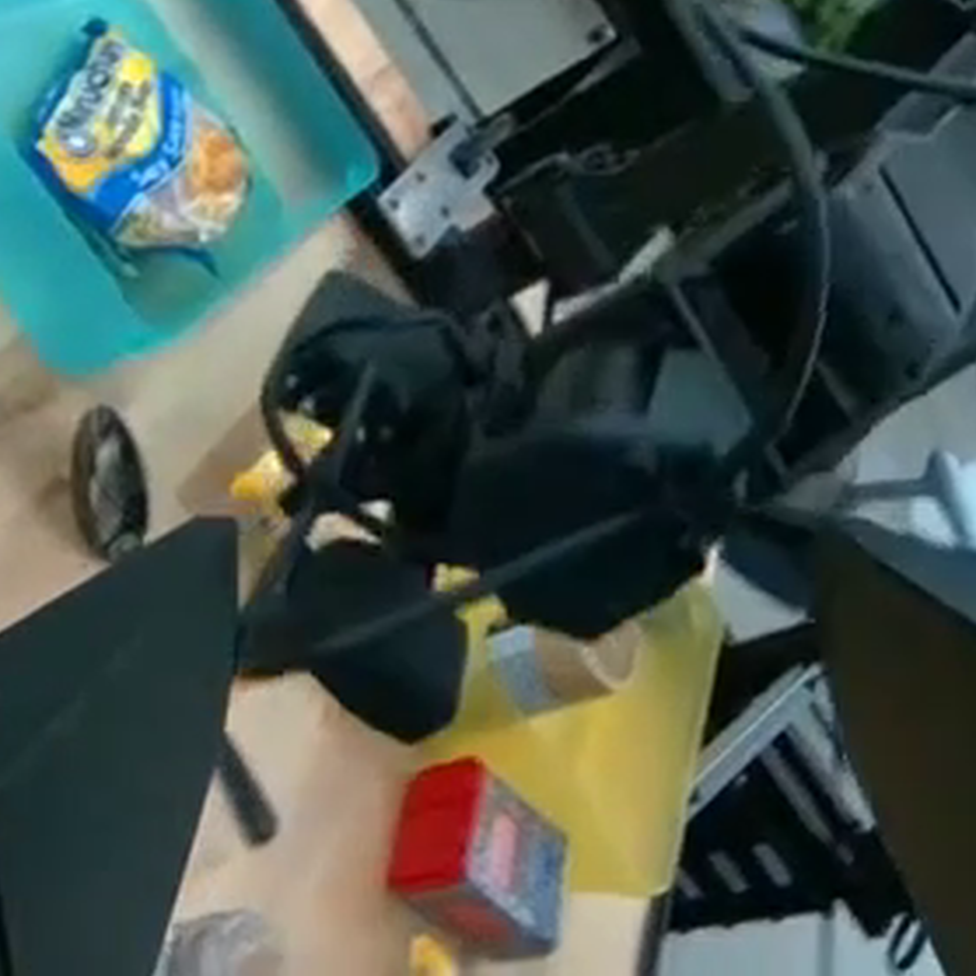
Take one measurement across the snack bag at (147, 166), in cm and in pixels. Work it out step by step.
Actual size: about 11.0 cm
Edge pixels: (53, 85), (225, 233)
Size in the image = sqrt((225 - 53)^2 + (233 - 85)^2) = 227 px
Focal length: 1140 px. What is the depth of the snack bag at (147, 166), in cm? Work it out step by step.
Depth = focal length * actual size / size in the image = 1140 * 11.0 / 227 = 55.2 cm
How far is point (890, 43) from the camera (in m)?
0.523
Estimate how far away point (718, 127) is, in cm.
63.5
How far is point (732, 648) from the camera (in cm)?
84.5
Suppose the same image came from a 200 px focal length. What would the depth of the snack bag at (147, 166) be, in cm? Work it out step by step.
Depth = focal length * actual size / size in the image = 200 * 11.0 / 227 = 9.7 cm
